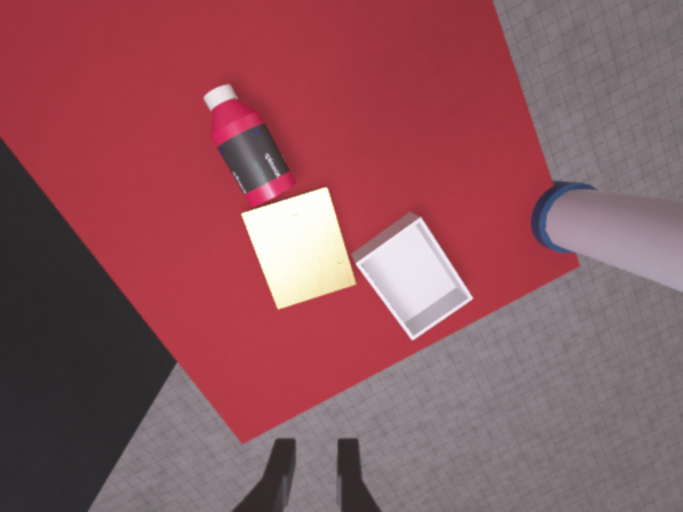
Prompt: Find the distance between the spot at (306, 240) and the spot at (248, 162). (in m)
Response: About 0.113 m

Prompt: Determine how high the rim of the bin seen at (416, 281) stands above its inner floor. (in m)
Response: About 0.038 m

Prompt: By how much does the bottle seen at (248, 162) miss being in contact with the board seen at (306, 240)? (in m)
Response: About 0.005 m

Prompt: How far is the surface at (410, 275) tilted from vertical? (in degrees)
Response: About 90°

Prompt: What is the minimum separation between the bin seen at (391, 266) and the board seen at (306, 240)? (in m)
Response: About 0.005 m

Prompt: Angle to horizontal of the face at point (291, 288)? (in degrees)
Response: About 0°

